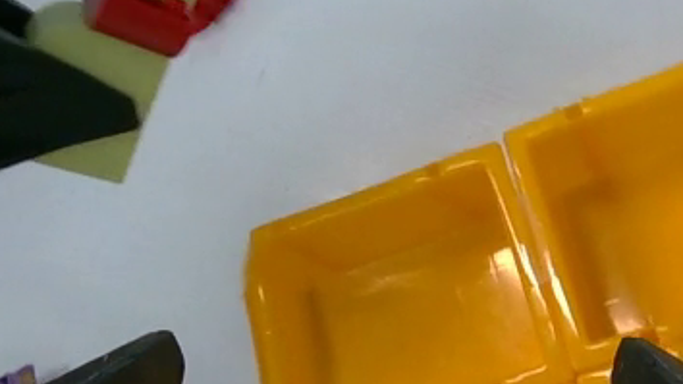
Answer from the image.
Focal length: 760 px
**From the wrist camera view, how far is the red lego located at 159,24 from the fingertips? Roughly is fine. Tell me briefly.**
About 19 cm.

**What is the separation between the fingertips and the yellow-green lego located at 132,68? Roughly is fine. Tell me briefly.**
19 cm.

